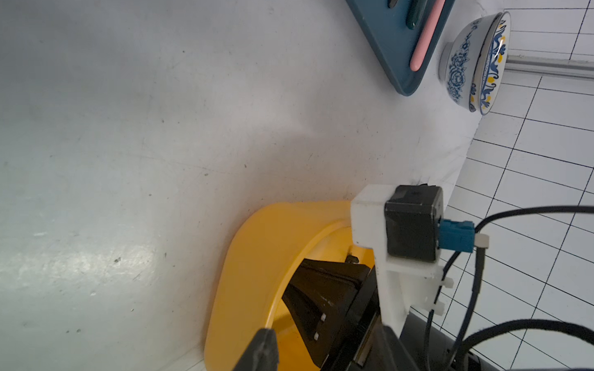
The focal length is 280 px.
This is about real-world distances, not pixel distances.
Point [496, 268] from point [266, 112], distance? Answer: 75.7 cm.
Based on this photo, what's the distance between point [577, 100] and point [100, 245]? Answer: 91.1 cm.
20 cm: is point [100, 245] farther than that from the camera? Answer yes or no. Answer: No.
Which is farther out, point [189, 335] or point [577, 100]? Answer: Point [577, 100].
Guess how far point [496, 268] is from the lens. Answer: 67.5 cm.
